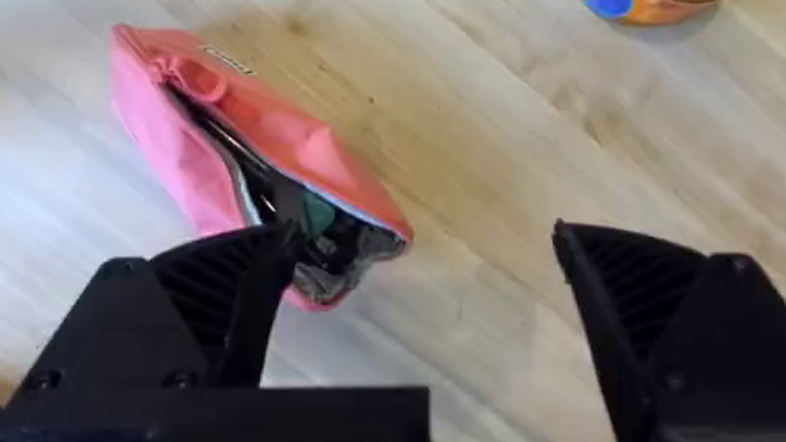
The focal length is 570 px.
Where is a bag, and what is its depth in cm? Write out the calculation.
Pixel: (254, 165)
Edge pixels: (112, 67), (372, 260)
Span in the image = sqrt((372 - 112)^2 + (260 - 67)^2) = 324 px
Real span ≈ 20.4 cm
Depth = focal length * real span / span in the image = 570 * 20.4 / 324 = 35.9 cm
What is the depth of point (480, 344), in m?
0.435
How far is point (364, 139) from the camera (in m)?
0.439
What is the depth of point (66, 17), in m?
0.409
